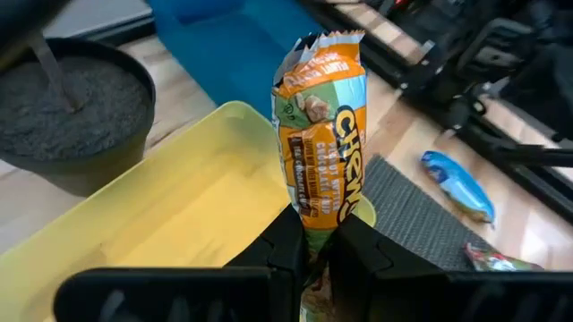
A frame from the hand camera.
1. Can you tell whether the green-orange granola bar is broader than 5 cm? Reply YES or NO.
NO
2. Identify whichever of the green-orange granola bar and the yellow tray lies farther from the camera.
yellow tray
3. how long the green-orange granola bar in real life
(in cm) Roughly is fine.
6
